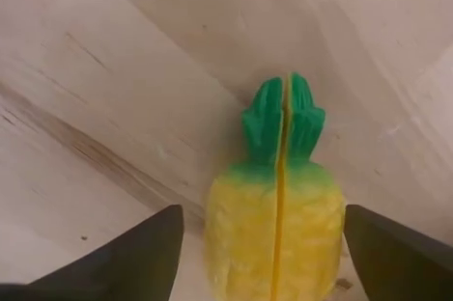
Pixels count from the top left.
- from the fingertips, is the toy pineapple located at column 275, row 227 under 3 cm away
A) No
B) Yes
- B
